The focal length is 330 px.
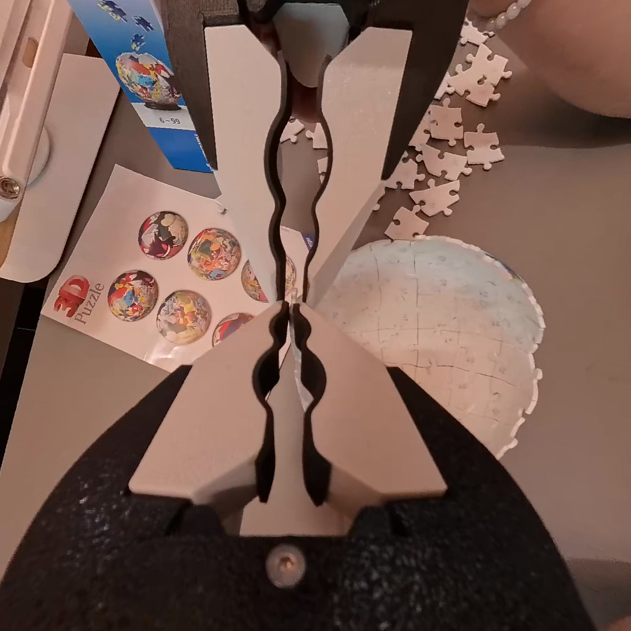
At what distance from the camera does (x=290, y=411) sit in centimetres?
24.7

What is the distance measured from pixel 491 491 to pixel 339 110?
11.7cm

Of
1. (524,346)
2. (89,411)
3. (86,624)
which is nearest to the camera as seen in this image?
(86,624)

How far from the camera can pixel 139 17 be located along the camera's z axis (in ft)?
0.572

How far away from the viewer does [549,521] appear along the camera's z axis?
0.231 metres

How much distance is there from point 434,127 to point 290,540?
331 millimetres

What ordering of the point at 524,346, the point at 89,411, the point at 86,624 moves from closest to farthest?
the point at 86,624, the point at 524,346, the point at 89,411

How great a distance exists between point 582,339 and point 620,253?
0.243 feet

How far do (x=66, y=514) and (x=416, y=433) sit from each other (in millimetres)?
73

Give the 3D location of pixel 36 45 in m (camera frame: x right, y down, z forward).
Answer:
(-0.169, -0.162, 0.198)

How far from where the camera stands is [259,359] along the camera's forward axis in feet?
0.319

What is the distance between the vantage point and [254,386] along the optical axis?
0.285 ft

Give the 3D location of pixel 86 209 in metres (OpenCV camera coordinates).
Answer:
(-0.209, -0.094, 0.288)

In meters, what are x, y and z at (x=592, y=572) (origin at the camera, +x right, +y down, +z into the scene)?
(0.184, 0.174, 0.223)

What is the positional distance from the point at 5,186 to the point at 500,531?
0.260 meters

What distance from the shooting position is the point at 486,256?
16.3 cm

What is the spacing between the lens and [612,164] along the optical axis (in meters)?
0.293

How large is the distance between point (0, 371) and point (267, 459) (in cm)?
31.3

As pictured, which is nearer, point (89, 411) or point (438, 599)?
point (438, 599)

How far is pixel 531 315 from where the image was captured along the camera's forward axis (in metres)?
0.171

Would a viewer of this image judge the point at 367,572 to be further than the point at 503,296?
No

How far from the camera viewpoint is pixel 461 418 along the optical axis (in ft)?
0.699
